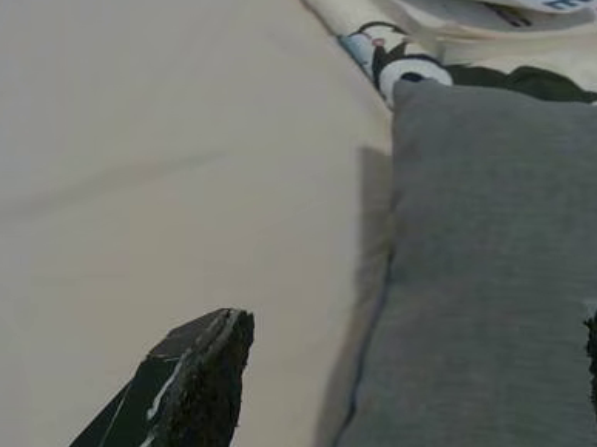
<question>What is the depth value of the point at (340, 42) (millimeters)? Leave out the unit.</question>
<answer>574</answer>
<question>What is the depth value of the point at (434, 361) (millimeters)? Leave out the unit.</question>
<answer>243</answer>
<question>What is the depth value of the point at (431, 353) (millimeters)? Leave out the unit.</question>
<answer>247</answer>
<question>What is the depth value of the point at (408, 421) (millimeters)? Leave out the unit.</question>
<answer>230</answer>
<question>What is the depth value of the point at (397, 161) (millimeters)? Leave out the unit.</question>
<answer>357</answer>
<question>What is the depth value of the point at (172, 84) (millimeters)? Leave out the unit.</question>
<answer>519</answer>
